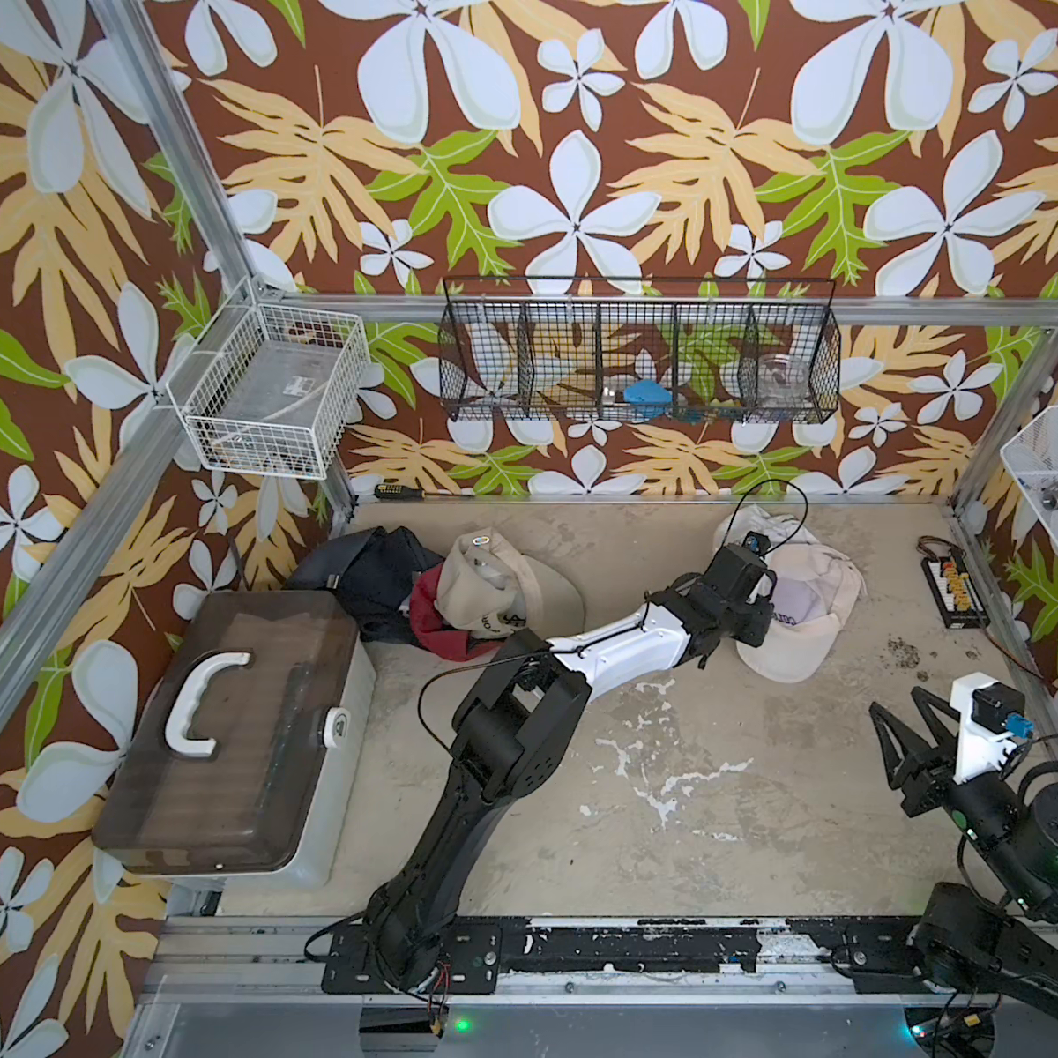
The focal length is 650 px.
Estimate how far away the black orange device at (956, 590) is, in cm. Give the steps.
Endpoints: (938, 556), (973, 625)
Actual size ≈ 13.3 cm
Size in the image = √((973 - 938)² + (625 - 556)²) = 77 px
Distance from the camera = focal length × actual size / size in the image = 650 × 13.3 / 77 = 112.3 cm
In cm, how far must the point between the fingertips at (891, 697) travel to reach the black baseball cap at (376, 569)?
77.0
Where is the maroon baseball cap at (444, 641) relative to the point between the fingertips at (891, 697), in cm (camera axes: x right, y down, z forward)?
-51.9, -2.7, 25.1
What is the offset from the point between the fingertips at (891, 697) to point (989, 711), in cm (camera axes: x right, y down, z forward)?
2.3, -1.7, -13.2
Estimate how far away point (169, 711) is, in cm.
72.4
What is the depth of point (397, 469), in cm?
121.6
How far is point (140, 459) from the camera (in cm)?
69.8
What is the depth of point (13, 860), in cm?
58.0
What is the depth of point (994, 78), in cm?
74.2
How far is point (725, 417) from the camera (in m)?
0.957
